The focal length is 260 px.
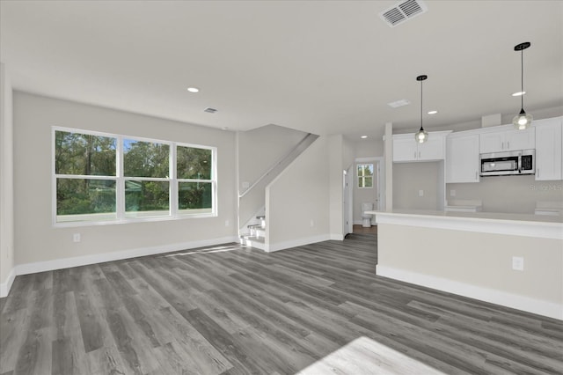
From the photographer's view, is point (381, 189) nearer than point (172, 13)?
No

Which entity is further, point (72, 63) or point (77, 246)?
point (77, 246)

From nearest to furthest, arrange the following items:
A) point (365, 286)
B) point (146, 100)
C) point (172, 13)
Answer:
point (172, 13) → point (365, 286) → point (146, 100)

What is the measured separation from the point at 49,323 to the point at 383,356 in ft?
10.2

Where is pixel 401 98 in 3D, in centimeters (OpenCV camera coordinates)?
(190, -142, 408)

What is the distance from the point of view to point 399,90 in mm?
3752

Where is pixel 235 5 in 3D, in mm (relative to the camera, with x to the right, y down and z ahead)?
(-364, -1430, 2025)

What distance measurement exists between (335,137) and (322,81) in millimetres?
3459

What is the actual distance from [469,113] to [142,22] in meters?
5.53

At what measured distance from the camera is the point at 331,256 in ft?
16.6

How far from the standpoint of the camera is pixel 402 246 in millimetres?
3713

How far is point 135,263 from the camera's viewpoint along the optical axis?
4.54m

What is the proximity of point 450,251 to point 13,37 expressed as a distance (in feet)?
17.3

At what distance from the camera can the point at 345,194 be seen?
711cm

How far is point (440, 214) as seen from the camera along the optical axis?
343 cm

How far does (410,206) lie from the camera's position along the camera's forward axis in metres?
6.55

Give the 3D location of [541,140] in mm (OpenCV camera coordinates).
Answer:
(4444, -805, 4398)

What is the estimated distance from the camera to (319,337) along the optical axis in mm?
2242

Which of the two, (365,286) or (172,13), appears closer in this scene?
(172,13)

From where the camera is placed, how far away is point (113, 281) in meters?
3.66

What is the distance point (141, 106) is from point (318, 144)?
397 cm

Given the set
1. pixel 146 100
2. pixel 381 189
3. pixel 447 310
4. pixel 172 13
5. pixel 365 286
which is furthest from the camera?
pixel 381 189

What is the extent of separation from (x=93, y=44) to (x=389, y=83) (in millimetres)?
3467
